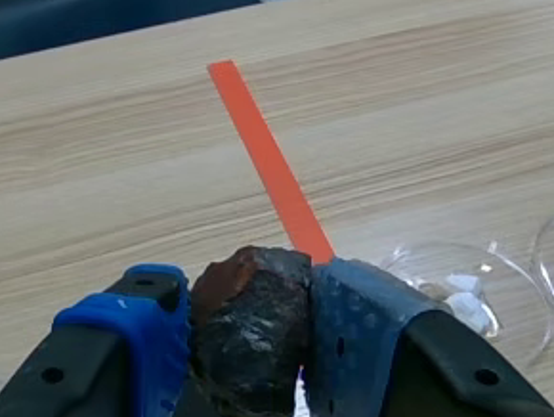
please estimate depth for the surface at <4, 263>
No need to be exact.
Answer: 42 cm
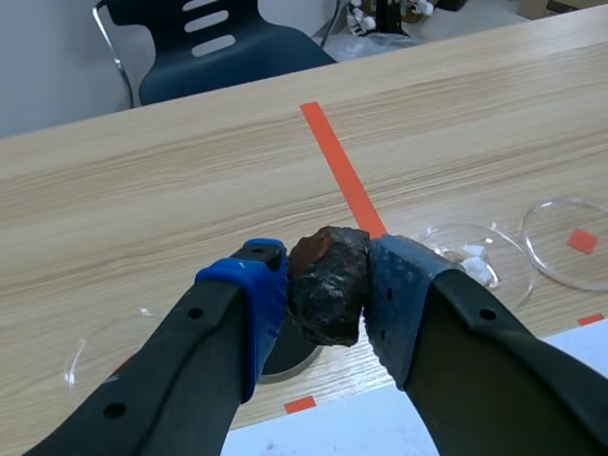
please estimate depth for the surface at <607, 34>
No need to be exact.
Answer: 62 cm
